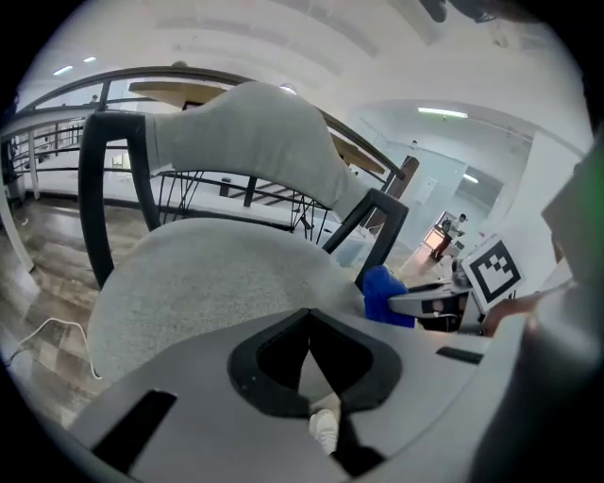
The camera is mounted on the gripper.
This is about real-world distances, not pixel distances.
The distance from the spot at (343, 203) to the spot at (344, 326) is 341 mm.
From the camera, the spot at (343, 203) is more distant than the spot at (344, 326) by 294 mm.
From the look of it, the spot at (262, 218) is 1133 mm from the camera.
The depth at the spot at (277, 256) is 277 mm.
